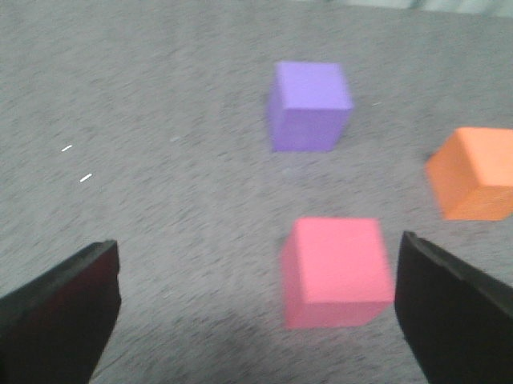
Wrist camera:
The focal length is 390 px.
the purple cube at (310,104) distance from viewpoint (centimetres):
34.2
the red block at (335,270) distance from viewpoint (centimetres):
25.5
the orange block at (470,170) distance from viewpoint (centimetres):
33.4
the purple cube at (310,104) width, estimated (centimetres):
8.4
